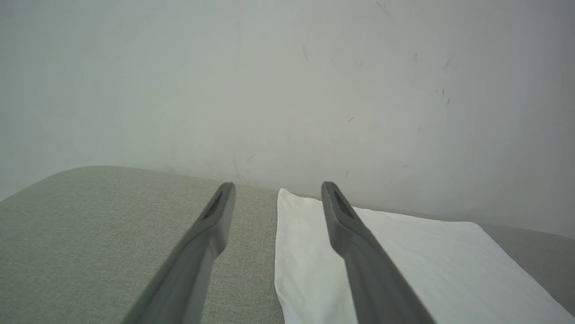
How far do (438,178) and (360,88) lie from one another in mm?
297

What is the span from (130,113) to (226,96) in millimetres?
223

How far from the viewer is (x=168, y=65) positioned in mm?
433

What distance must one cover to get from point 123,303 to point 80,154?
529 mm

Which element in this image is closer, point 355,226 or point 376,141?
point 355,226

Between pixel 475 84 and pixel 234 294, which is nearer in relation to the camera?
pixel 234 294

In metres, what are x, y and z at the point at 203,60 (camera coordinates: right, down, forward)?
(-0.159, -0.186, 0.425)

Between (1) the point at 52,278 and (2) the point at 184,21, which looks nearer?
(1) the point at 52,278

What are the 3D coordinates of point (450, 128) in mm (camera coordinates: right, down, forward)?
(352, -60, 465)

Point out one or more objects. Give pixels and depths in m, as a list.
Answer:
- pale wall (288,90): 0.445 m

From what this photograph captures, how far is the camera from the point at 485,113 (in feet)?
1.464

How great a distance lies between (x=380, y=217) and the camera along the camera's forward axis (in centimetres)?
33.9

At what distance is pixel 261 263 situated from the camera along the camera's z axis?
0.239m

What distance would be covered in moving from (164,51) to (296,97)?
26.8 cm

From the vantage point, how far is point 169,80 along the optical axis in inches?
17.57

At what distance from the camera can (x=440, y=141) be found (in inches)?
18.94

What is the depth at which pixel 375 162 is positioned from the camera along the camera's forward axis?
51.0 centimetres

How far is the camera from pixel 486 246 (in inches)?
11.87
